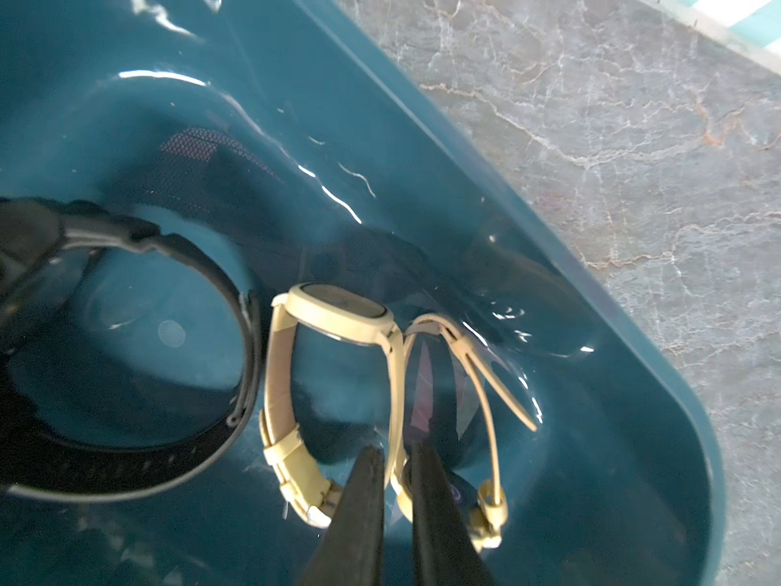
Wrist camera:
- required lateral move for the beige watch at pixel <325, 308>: left
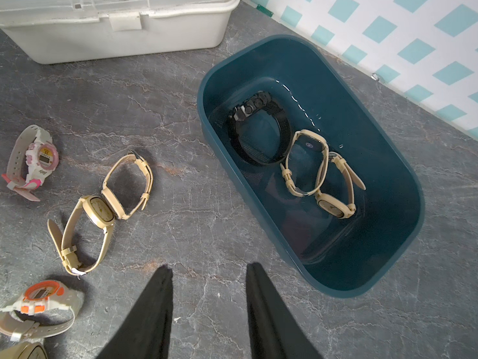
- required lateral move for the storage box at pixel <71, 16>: left
